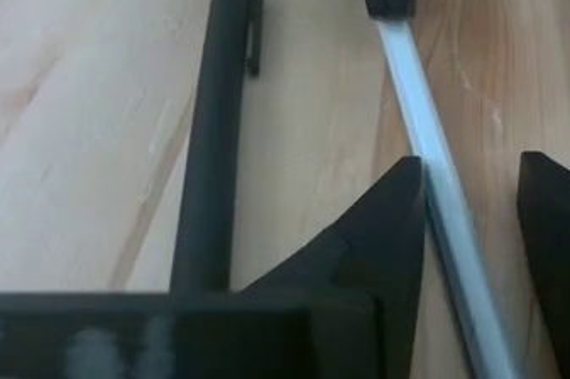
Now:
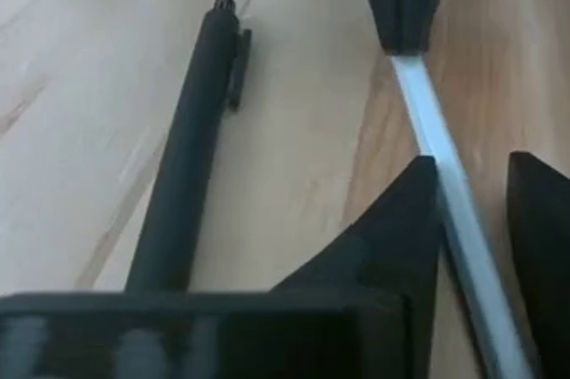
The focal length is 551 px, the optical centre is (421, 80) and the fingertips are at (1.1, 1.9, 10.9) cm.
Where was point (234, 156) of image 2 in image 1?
[260, 126]
